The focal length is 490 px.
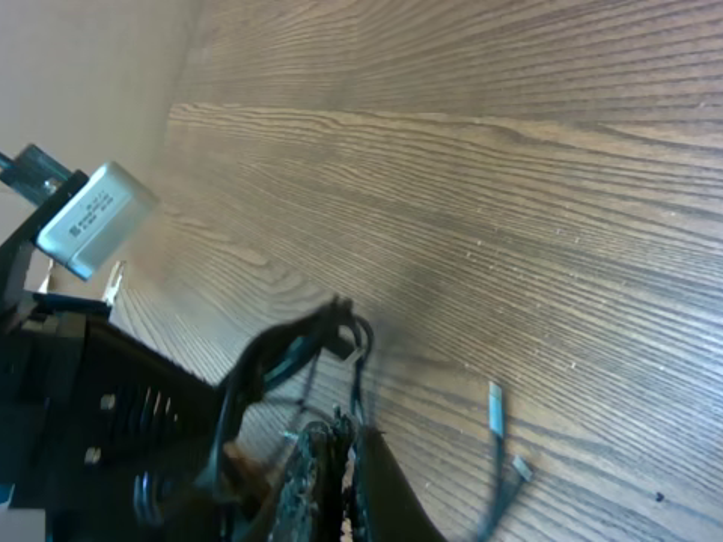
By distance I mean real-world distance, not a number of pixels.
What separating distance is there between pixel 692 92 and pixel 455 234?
0.501 ft

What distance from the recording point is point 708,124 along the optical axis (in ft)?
0.789

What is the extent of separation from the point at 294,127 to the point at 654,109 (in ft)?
1.169

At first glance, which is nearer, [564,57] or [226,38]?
[564,57]

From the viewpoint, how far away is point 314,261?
45.5cm

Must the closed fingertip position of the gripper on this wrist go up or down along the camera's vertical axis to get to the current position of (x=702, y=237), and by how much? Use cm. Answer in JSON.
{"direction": "up", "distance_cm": 5.1}

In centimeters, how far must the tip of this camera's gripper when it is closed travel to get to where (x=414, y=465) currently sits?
25.6

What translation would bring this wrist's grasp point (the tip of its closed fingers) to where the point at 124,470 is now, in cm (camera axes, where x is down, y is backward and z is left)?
(4.5, -9.6, 9.2)

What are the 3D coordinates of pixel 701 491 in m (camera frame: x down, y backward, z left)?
(0.097, -0.216, -0.149)

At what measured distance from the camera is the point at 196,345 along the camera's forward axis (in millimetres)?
597

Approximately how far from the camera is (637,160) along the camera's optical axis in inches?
10.30

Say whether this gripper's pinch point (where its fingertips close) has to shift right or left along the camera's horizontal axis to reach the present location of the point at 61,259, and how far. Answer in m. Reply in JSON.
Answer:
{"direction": "left", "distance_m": 0.107}

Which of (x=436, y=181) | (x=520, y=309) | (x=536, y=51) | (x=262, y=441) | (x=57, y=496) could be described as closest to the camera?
(x=57, y=496)

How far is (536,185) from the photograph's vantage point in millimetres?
302

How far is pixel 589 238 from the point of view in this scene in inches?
10.75

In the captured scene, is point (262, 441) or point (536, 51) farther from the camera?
point (262, 441)

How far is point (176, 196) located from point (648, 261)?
0.659 meters

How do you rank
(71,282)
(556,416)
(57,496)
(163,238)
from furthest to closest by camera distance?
(71,282), (163,238), (556,416), (57,496)

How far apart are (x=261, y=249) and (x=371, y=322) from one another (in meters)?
0.196

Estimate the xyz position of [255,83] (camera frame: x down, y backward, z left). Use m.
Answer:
(-0.238, -0.615, 0.135)

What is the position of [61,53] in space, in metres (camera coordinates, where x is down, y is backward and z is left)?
(-0.337, -0.739, 0.465)

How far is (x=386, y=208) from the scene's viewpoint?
0.396 metres

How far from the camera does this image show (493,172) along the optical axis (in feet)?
1.075

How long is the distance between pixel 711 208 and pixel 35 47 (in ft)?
2.863

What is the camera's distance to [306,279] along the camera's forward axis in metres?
0.457

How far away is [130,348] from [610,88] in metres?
0.284

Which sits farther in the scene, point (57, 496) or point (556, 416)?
point (556, 416)
